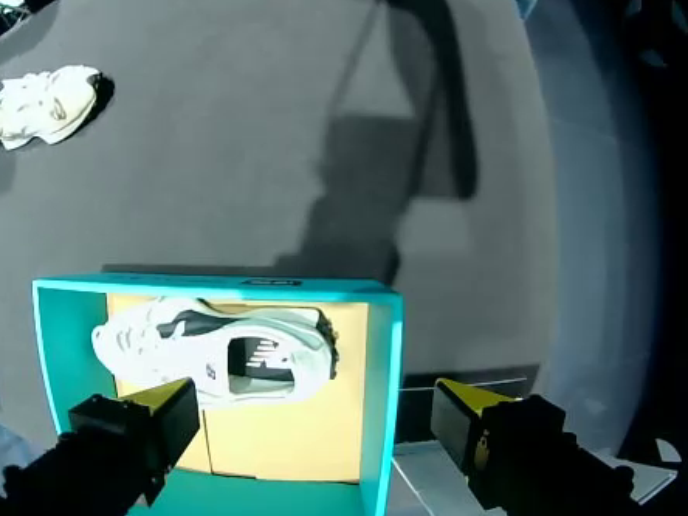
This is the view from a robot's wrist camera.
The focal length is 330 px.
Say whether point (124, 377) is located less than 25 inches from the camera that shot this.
Yes.
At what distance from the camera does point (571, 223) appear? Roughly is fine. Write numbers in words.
Sixteen inches.
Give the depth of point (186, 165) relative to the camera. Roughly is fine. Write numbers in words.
Fifteen inches.
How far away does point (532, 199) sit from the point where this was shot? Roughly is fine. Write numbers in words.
Sixteen inches.
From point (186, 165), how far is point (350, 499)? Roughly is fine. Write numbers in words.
Nineteen inches.
